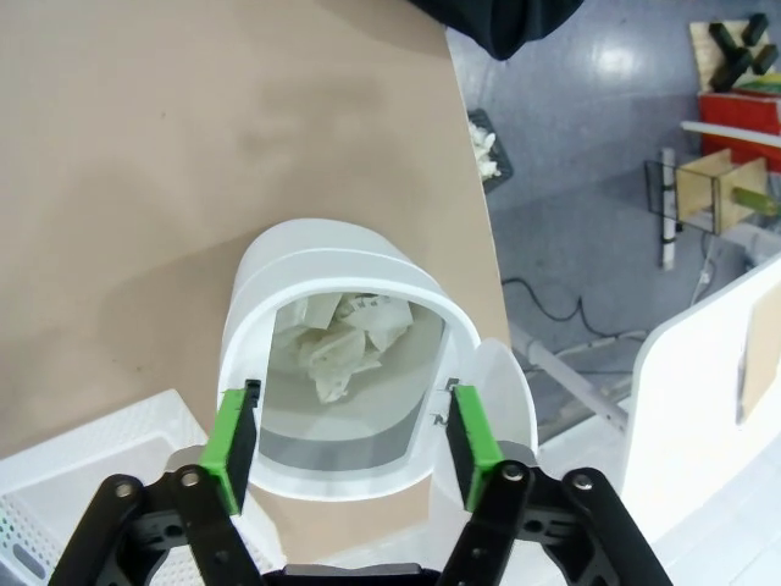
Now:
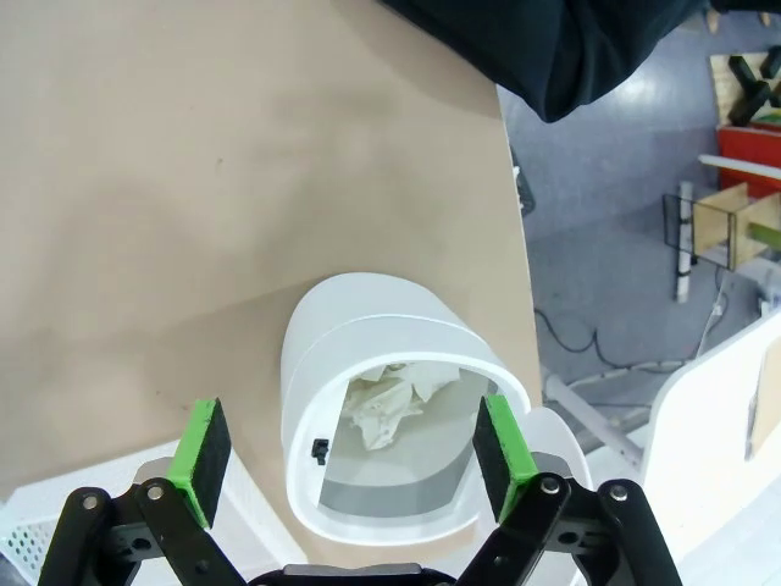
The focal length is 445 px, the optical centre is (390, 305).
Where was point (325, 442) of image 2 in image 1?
[257, 383]
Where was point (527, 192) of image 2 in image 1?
[505, 160]
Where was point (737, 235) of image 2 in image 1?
[721, 199]
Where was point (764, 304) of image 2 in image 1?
[751, 269]
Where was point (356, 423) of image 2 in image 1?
[310, 375]
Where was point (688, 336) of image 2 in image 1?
[676, 304]
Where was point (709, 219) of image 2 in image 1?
[693, 184]
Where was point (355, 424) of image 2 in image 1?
[309, 377]
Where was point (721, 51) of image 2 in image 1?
[701, 19]
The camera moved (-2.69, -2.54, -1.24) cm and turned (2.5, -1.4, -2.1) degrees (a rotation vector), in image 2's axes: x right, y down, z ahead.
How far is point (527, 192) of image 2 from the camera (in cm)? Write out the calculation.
In image 1: (505, 160)
Lens distortion: too large to triangulate
Depth by eye ≈ 122.4 cm
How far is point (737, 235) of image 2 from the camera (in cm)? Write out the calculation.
In image 1: (721, 199)
Lens distortion: too large to triangulate
Depth by eye ≈ 113.9 cm
